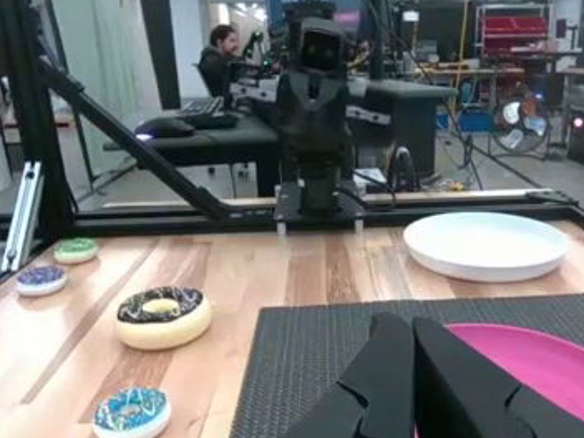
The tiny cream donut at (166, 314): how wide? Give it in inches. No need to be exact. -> 3
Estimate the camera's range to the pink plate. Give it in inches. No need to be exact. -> 15
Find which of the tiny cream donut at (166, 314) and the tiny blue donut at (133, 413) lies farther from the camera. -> tiny cream donut
